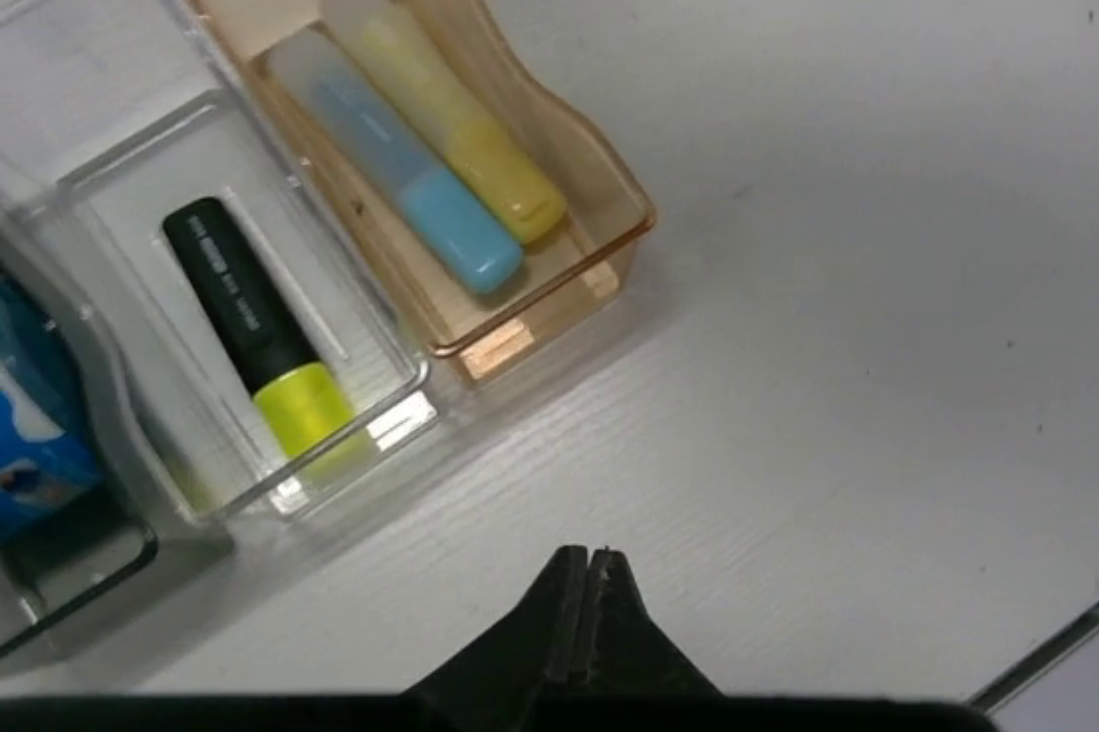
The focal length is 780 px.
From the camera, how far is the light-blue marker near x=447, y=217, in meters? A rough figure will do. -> around 0.27 m
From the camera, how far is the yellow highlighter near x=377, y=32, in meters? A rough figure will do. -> around 0.29 m
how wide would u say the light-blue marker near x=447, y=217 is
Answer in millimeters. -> around 24 mm
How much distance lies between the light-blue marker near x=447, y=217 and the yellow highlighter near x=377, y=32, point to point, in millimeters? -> around 85 mm
